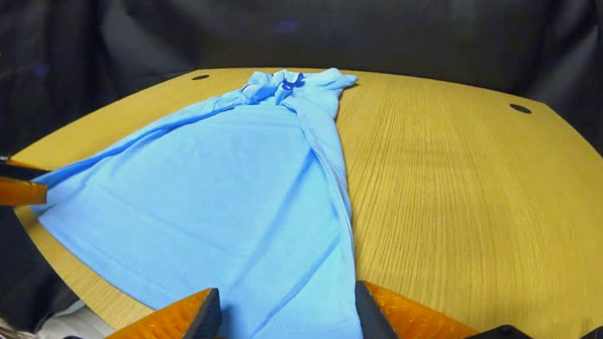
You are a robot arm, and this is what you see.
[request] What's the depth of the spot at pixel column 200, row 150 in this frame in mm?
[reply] 327mm.
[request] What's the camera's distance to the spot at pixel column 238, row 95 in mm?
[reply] 475mm.
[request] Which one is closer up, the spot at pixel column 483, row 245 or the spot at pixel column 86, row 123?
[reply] The spot at pixel column 483, row 245.
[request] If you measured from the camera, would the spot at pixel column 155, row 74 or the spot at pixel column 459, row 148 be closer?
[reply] The spot at pixel column 459, row 148.
